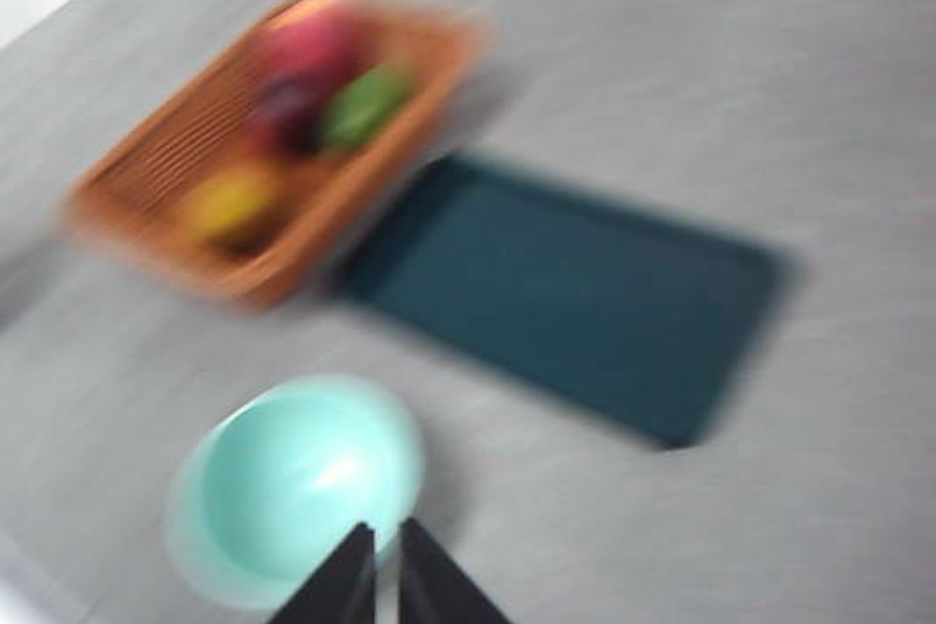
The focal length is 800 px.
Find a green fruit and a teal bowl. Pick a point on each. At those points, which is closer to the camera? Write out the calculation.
Green fruit: at (358, 110), depth ≈ 57.5 cm
Teal bowl: at (319, 456), depth ≈ 46.7 cm
Depths: 46.7 < 57.5
Answer: teal bowl
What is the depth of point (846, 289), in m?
0.488
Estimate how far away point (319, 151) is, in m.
0.622
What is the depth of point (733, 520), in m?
0.416
